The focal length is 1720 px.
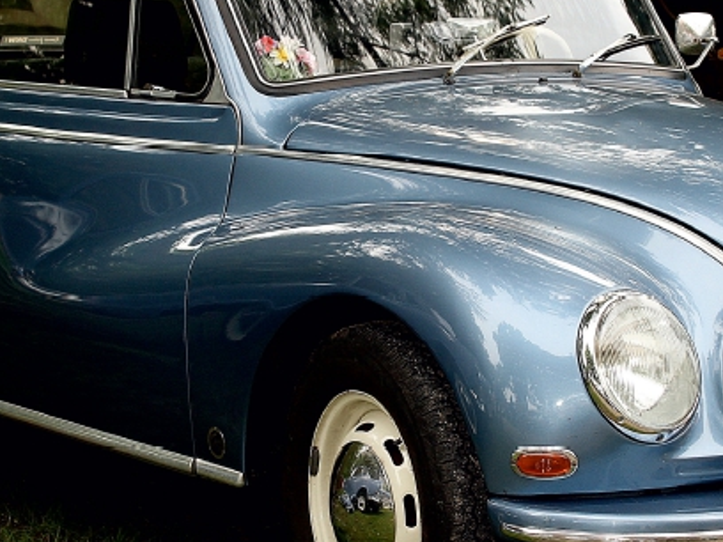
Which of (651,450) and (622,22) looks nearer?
(651,450)

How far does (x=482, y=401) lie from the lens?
3615 millimetres

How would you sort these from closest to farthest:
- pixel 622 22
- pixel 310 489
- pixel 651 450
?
pixel 651 450 < pixel 310 489 < pixel 622 22

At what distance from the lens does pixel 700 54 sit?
5.55 meters

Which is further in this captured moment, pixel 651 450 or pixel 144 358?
pixel 144 358

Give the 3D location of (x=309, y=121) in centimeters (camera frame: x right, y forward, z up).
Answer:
(-14, 454, 39)

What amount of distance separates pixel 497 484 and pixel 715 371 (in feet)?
1.71

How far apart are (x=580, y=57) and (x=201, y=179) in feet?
4.11

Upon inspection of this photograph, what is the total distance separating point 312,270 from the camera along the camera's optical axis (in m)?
4.06

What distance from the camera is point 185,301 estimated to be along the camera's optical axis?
4468 millimetres

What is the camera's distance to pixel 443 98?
4.64 m

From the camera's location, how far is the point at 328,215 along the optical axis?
418 centimetres

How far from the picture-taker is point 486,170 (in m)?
4.15

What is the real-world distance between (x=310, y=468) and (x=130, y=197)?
104 centimetres

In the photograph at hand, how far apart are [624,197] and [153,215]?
1407mm

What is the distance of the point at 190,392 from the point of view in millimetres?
4485

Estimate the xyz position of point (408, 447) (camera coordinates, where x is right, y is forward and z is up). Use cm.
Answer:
(10, 384, -39)

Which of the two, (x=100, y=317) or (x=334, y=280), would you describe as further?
(x=100, y=317)

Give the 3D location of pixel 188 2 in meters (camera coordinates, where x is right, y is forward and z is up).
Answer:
(-0.48, 4.79, 0.75)

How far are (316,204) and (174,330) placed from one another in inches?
20.8

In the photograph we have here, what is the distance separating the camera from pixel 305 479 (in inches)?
166

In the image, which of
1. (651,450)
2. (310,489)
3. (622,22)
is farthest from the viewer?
(622,22)

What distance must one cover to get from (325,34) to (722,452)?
179 centimetres
